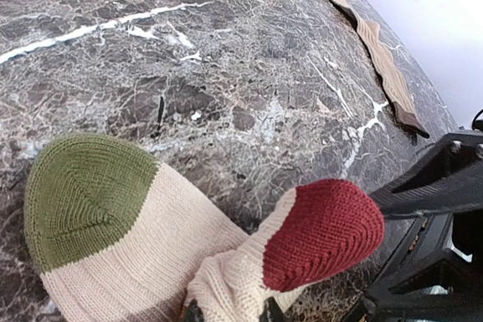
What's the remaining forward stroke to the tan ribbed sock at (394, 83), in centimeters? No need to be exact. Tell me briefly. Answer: Roughly 29cm.
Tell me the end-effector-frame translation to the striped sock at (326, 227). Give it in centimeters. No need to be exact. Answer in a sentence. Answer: That's 3cm right, 4cm up and 0cm forward.
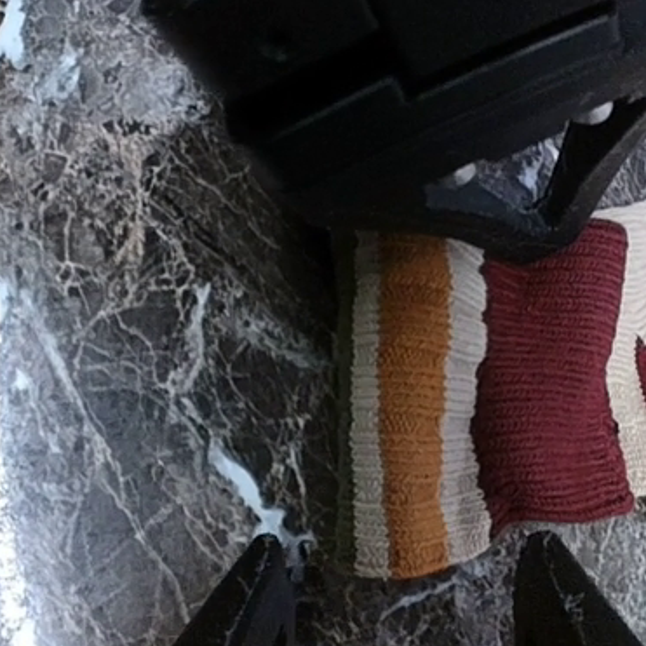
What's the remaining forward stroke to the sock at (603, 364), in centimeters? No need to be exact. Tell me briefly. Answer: Roughly 5cm.
